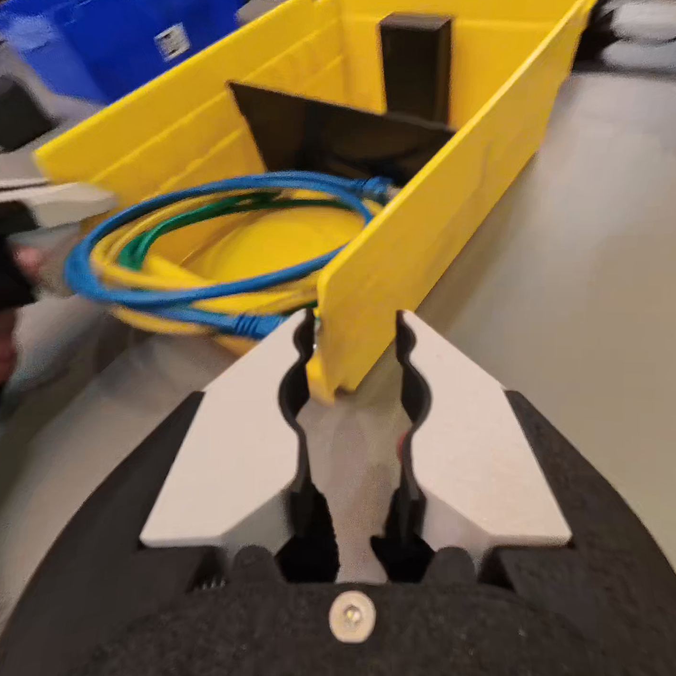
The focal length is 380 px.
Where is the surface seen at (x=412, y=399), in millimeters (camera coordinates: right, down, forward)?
(21, 17, 104)

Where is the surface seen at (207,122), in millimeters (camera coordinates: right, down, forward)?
(-92, -154, 288)

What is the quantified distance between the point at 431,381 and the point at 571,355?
149 millimetres

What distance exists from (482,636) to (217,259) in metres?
0.30

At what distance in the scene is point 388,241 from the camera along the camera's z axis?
0.15 m

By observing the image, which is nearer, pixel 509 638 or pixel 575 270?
pixel 509 638

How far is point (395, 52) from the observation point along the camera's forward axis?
0.30 m

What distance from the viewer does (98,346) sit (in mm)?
278

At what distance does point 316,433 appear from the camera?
20.6cm

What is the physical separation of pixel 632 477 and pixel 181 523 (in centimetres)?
18.9

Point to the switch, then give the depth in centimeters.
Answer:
[416,69], 30.0 centimeters

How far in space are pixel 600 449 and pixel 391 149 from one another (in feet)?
0.67

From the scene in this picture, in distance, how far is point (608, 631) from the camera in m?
0.05

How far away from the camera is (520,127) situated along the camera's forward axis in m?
0.23

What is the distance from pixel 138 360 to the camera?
26.3cm

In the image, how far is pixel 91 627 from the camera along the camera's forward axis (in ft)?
0.17
